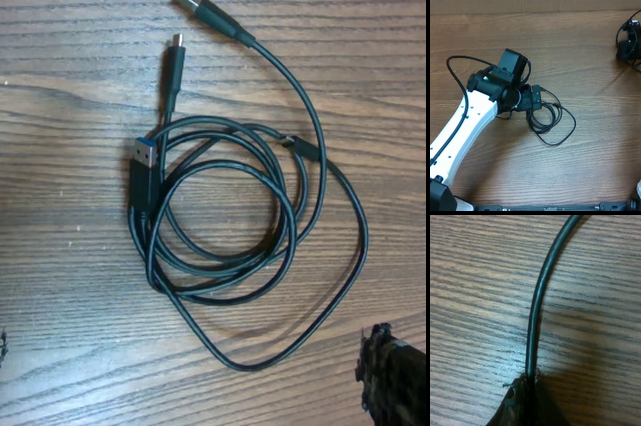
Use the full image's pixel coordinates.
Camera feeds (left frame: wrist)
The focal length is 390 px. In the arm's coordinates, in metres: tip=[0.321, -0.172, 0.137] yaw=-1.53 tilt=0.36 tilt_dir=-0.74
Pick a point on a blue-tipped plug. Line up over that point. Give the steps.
Blue-tipped plug: pixel (144, 160)
Spot straight below the gripper: (120, 222)
Error right in the image ≈ 0.010 m
Error up in the image ≈ 0.039 m
Image right, in the arm's axes = (cos(yaw), sin(yaw)) = (cos(-1.53), sin(-1.53)) = (0.041, -0.999)
Image up, in the arm's axes = (-sin(yaw), cos(yaw)) = (0.999, 0.041)
Move = error right * image right + error up * image up = 0.010 * (0.041, -0.999) + 0.039 * (0.999, 0.041) = (0.039, -0.008) m
Target = tip + move = (0.321, -0.172) + (0.039, -0.008) = (0.360, -0.180) m
Length of the move = sqrt(0.039^2 + (-0.008)^2) = 0.040 m
Lined up before moving (within 0.02 m)? 0.040 >= 0.02, so no
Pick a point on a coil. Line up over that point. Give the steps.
Coil: pixel (150, 237)
Spot straight below the gripper: (120, 222)
Error right in the image ≈ 0.016 m
Error up in the image ≈ -0.006 m
Image right, in the arm's axes = (cos(yaw), sin(yaw)) = (cos(-1.53), sin(-1.53)) = (0.041, -0.999)
Image up, in the arm's axes = (-sin(yaw), cos(yaw)) = (0.999, 0.041)
Move = error right * image right + error up * image up = 0.016 * (0.041, -0.999) + (-0.006) * (0.999, 0.041) = (-0.005, -0.016) m
Target = tip + move = (0.321, -0.172) + (-0.005, -0.016) = (0.316, -0.188) m
Length of the move = sqrt((-0.005)^2 + (-0.016)^2) = 0.017 m
Lined up before moving (within 0.02 m)? 0.017 < 0.02, so yes
